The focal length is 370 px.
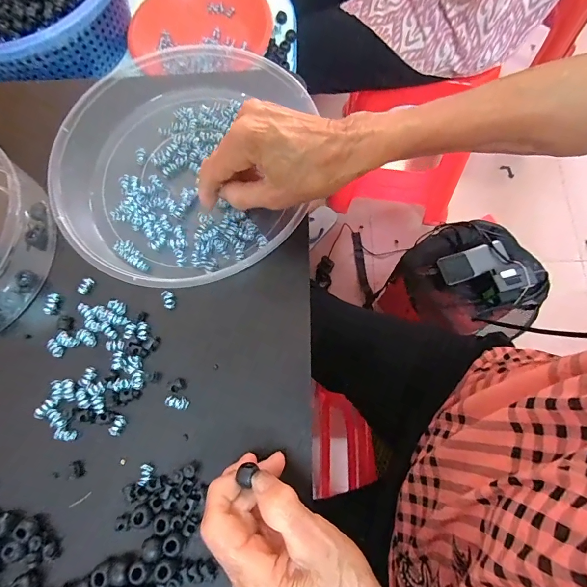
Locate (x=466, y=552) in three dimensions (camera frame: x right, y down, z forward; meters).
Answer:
(0.134, 0.201, 0.285)

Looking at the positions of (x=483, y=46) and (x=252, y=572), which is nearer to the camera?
(x=252, y=572)

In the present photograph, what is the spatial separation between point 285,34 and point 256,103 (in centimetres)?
35.2

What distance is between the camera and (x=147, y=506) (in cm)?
26.5

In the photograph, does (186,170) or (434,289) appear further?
(434,289)

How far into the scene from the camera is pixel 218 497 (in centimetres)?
22.5

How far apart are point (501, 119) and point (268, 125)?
0.524 ft

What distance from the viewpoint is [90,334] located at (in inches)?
12.04

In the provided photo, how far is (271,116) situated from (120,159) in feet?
0.654

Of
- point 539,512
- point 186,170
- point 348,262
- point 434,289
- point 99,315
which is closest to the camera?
point 539,512

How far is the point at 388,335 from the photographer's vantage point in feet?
1.728

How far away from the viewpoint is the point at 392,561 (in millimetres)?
380

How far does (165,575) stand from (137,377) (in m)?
0.137

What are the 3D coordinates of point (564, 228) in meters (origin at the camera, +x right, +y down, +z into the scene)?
(0.803, -0.192, 1.092)

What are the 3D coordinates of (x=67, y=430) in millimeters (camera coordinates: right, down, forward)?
(-175, 107, 286)

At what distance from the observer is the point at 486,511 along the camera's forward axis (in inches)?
10.58

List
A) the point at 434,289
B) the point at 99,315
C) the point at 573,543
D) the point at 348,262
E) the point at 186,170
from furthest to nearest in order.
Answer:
the point at 348,262 → the point at 434,289 → the point at 186,170 → the point at 99,315 → the point at 573,543

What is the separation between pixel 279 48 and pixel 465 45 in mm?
329

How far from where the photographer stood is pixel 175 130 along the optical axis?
35.7 cm

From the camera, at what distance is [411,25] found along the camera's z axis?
0.612 meters

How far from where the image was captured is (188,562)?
258 millimetres

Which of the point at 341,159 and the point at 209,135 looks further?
the point at 209,135

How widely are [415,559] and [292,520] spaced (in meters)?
0.208
